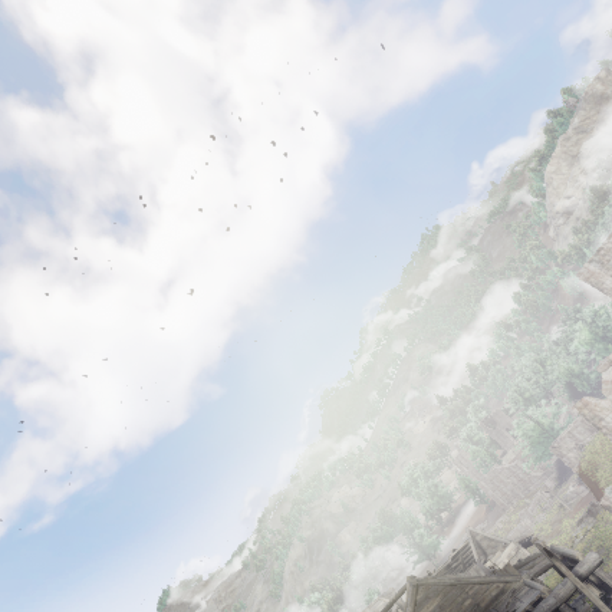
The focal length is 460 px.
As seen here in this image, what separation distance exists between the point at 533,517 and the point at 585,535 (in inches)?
1521

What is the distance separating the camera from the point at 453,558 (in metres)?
49.1

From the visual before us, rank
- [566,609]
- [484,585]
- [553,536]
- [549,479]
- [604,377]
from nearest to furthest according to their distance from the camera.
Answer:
[566,609] < [484,585] < [604,377] < [553,536] < [549,479]

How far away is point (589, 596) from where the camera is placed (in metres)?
19.9

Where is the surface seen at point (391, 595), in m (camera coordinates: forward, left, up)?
(57.81, -10.36, -36.13)

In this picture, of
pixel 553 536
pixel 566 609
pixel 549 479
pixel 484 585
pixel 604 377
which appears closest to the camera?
pixel 566 609

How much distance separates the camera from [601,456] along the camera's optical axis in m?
33.6

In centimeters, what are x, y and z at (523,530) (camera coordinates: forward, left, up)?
(6163, -2778, -2919)

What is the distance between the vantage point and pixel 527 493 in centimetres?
8006

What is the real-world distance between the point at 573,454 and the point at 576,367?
29.3 meters

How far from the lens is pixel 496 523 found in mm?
81985

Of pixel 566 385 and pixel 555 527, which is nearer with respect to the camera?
pixel 555 527

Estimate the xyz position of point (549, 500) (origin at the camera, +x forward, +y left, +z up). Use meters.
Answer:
(65.13, -32.69, -26.58)

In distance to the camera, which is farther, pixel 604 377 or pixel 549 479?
pixel 549 479

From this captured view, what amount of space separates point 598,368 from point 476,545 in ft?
93.9

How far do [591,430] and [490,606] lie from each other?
32063mm

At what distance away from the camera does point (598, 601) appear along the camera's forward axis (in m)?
19.8

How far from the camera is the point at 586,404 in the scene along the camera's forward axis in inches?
1087

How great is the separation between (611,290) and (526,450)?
34871 millimetres

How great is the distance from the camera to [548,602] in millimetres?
21905

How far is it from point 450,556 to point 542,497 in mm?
30008

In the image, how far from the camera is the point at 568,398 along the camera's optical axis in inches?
3088
